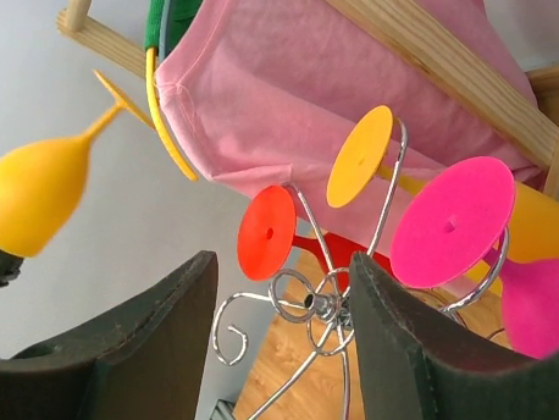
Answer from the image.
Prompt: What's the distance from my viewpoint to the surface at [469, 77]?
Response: About 0.455m.

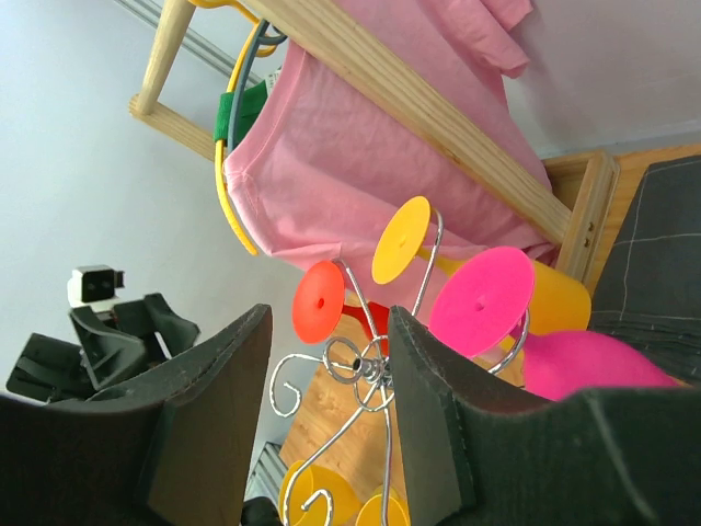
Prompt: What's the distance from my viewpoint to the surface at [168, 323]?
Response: About 0.515m.

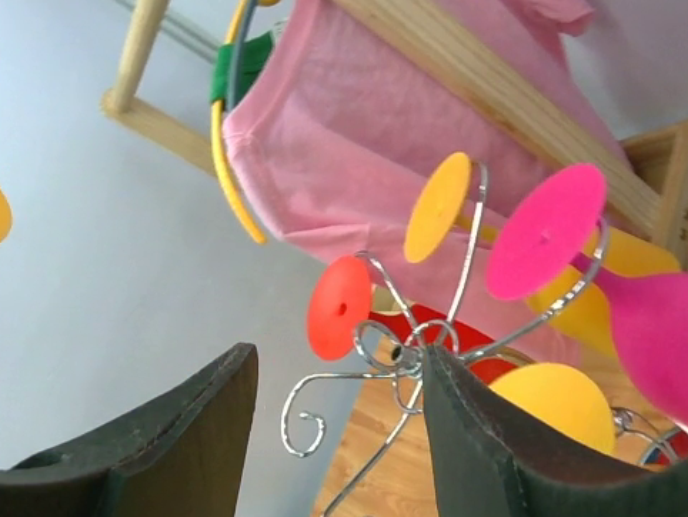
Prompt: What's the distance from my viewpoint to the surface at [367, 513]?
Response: About 0.815m.

